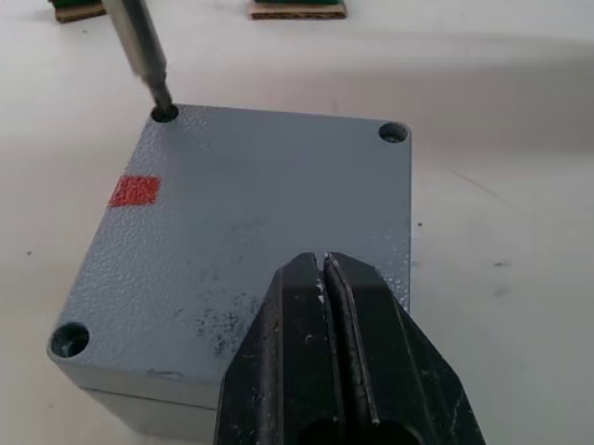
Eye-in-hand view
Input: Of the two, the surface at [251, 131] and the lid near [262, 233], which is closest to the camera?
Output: the lid near [262, 233]
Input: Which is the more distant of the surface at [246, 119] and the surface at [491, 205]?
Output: the surface at [491, 205]
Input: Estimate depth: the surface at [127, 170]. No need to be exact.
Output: about 12cm
